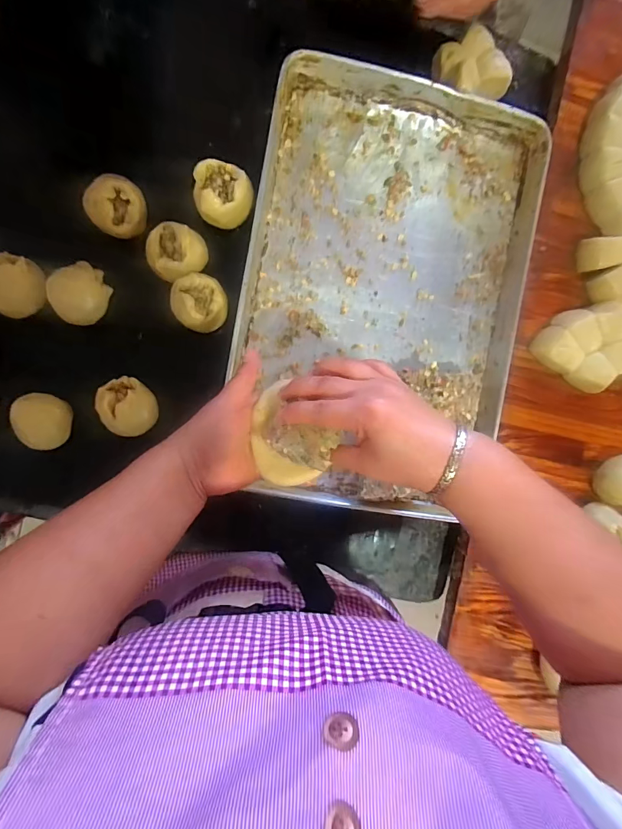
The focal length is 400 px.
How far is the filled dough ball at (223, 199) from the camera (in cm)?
54.8
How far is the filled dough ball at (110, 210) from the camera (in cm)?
52.1
